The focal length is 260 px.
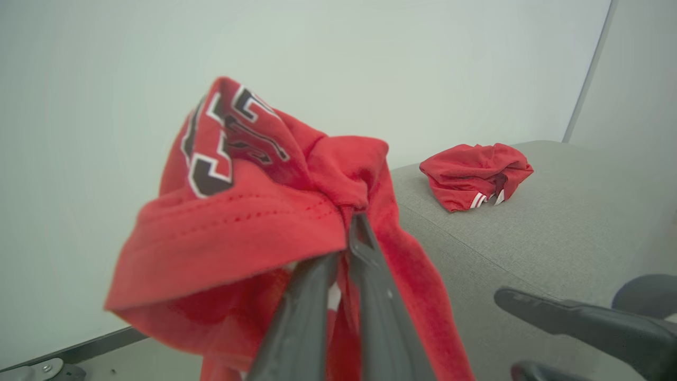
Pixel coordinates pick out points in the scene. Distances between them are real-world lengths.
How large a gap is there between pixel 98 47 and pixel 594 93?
6.070 feet

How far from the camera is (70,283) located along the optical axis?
48.2cm

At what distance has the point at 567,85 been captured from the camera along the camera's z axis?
117.7cm

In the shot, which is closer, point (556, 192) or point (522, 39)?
point (556, 192)

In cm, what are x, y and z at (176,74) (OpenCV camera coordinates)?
(-28.2, -22.2, 44.1)

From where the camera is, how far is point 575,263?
39.5 cm

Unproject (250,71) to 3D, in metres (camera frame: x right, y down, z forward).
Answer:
(-0.171, -0.255, 0.499)

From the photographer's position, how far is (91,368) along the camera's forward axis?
537mm

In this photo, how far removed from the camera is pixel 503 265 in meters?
0.415

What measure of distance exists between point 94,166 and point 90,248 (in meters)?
0.166

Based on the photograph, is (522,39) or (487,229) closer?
(487,229)

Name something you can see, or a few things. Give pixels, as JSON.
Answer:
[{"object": "cloth", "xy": [249, 211]}]

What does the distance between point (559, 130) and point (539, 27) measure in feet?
2.287

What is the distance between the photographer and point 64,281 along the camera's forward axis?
1.558 ft

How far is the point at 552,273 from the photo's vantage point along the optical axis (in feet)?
1.267

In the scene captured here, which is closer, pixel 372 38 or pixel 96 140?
pixel 96 140

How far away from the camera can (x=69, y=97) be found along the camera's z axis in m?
0.380

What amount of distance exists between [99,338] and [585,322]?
0.828m
